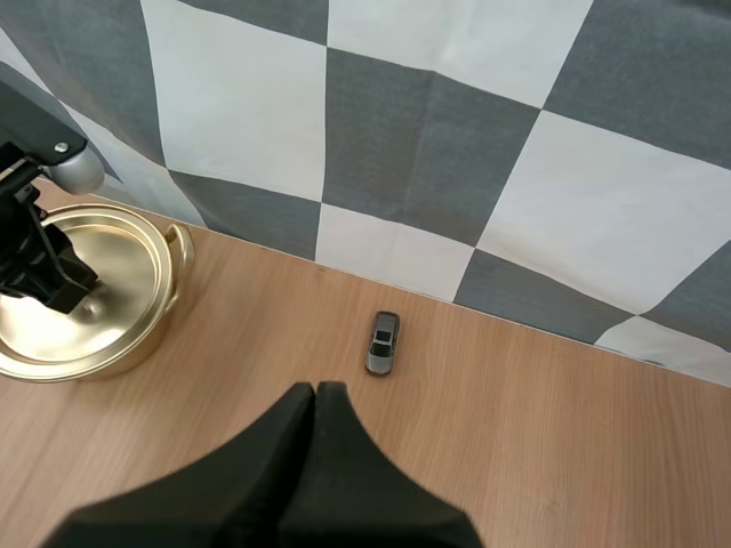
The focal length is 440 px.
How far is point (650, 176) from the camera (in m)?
0.296
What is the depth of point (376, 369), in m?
0.424
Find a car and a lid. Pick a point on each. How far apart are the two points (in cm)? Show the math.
Car: pixel (382, 348), depth ≈ 42.8 cm
Lid: pixel (47, 345), depth ≈ 35.6 cm
Offset in the image plane ≈ 27.5 cm
Depth offset = 42.8 - 35.6 = 7.2 cm
Straight-line distance = √(offset in the image plane² + depth offset²) = √(27.5² + 7.2²) = 28.4 cm
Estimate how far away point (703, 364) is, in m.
0.429
